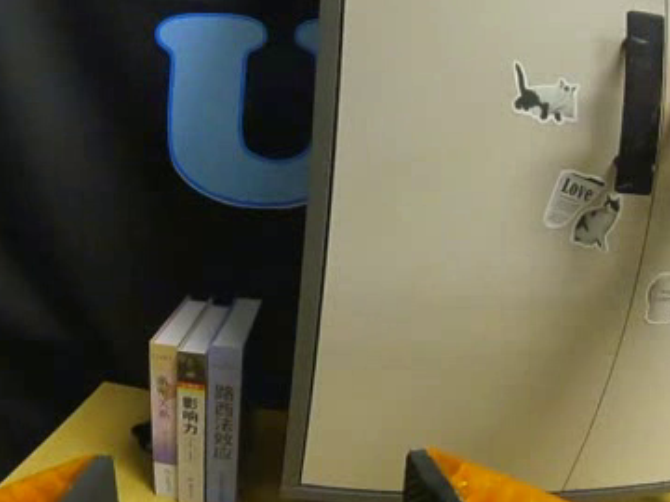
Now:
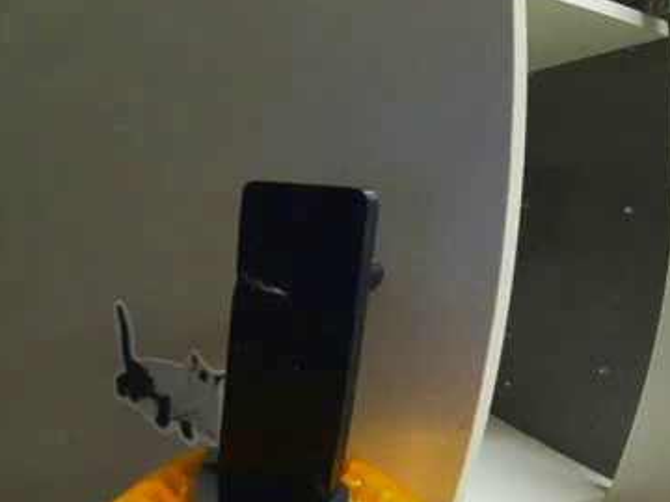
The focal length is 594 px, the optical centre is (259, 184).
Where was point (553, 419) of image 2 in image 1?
out of view
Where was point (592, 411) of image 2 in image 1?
out of view
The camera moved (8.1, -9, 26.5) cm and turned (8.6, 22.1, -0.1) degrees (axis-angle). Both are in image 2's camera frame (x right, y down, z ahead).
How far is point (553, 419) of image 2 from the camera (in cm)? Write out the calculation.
In image 1: out of view, so can't triangulate
Depth by eye ≈ 45.2 cm
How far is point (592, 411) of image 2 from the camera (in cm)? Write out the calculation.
In image 1: out of view, so can't triangulate
Depth by eye ≈ 40.6 cm
